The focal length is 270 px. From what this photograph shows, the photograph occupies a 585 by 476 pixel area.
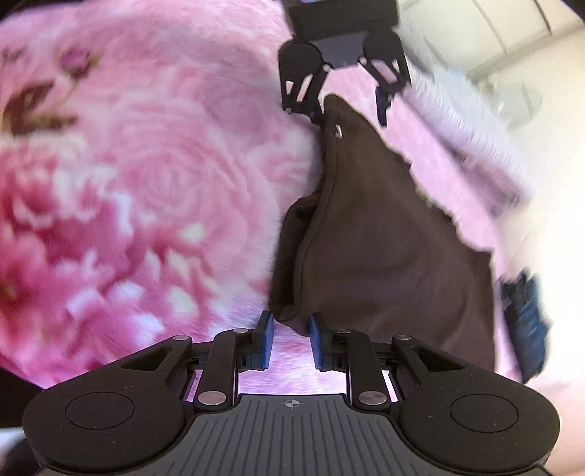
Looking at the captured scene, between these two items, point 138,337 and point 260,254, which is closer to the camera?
point 138,337

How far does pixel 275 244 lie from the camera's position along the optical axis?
199 millimetres

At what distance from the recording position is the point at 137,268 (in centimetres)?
13.8

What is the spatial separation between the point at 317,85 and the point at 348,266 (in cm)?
16.9

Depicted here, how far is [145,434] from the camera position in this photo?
42mm

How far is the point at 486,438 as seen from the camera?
3.5 cm

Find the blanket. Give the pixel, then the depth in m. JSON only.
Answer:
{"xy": [146, 182], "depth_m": 0.152}

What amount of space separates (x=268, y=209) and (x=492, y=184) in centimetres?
113.1

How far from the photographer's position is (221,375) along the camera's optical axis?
0.067 m

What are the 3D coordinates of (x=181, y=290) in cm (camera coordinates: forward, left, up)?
(15.1, 6.1, -2.0)

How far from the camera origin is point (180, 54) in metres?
0.191

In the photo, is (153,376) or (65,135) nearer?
(153,376)

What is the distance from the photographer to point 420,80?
0.612 m

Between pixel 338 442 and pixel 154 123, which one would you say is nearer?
pixel 338 442

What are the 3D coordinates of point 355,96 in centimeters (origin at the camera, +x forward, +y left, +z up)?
(41.1, -12.4, 27.8)

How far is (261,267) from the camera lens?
0.614ft

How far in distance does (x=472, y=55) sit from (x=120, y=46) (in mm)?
2513

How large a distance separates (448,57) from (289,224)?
93.49 inches

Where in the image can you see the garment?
(384,238)
